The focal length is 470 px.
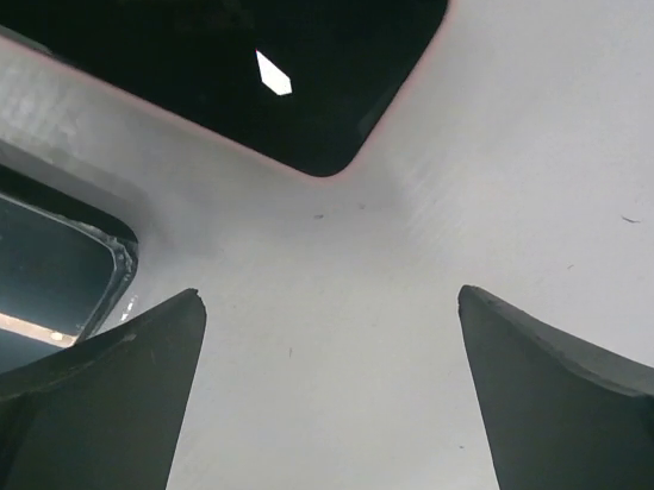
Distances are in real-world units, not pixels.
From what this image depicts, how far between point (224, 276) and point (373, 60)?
0.308ft

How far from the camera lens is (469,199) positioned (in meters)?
0.192

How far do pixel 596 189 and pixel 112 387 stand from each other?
0.211 metres

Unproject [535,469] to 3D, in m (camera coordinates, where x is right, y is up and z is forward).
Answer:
(0.043, -0.046, 0.094)

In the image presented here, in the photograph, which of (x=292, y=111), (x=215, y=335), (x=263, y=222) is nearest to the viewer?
(x=292, y=111)

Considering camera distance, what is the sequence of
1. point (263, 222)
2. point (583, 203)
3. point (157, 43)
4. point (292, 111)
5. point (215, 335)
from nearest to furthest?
1. point (157, 43)
2. point (292, 111)
3. point (263, 222)
4. point (215, 335)
5. point (583, 203)

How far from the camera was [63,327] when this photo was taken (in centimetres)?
15.7

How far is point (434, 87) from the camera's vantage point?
160mm

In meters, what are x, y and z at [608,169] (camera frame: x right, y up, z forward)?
(0.127, 0.034, 0.206)

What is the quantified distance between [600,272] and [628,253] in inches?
0.68

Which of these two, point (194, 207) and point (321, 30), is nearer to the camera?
point (321, 30)

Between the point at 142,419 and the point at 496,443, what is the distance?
86mm

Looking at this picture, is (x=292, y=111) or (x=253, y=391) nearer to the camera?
(x=292, y=111)

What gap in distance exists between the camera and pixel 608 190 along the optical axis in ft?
0.698

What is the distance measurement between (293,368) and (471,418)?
0.137m

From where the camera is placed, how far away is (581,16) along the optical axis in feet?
0.529

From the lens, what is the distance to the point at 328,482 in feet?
0.916

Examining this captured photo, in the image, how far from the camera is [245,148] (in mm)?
153

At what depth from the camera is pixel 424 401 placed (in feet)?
0.861

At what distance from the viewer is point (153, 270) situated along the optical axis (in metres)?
0.167

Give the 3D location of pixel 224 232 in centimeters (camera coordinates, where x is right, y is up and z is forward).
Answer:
(-3.7, 0.4, 16.7)

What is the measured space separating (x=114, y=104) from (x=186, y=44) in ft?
0.090

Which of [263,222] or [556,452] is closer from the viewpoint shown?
[556,452]
